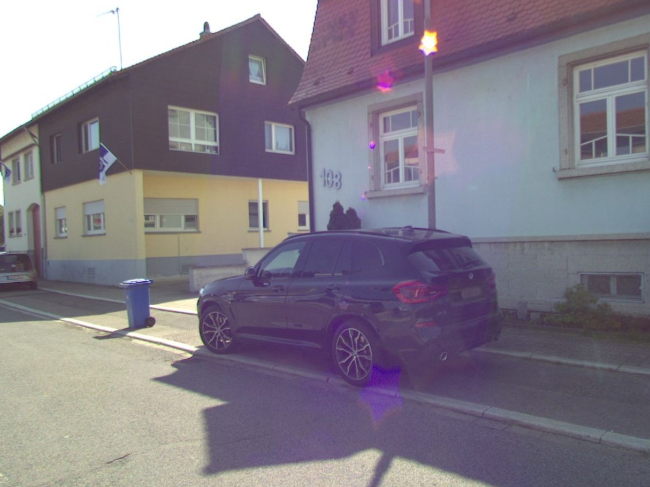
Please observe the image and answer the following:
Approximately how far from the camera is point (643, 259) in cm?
765

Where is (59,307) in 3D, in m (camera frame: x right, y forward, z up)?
(-7.45, 15.32, -1.74)

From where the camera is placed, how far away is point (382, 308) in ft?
17.4

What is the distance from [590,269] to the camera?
26.9 feet

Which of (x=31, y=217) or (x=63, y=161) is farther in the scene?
(x=31, y=217)

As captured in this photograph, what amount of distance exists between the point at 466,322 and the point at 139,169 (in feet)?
53.7

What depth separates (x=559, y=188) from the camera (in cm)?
849

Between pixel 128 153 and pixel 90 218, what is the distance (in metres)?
4.83

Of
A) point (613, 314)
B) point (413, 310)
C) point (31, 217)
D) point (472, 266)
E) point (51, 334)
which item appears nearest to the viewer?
point (413, 310)

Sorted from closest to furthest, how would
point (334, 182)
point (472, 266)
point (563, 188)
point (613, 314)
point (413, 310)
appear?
point (413, 310) < point (472, 266) < point (613, 314) < point (563, 188) < point (334, 182)

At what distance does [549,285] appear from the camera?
8.65 meters

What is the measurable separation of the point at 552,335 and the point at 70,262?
21.5 metres

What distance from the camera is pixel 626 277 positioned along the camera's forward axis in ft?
25.8

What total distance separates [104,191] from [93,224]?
225 centimetres

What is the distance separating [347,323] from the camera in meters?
5.73

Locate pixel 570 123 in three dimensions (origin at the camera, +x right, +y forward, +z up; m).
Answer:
(3.91, 8.36, 1.86)

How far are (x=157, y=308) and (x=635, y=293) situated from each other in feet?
34.6

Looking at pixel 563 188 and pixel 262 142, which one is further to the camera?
pixel 262 142

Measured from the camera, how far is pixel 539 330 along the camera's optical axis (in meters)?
7.82

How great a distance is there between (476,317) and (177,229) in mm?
22328

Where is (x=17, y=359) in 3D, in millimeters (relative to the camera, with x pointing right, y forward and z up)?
(-4625, 8219, -1698)

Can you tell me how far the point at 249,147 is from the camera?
22.3 meters

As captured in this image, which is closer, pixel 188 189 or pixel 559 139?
pixel 559 139
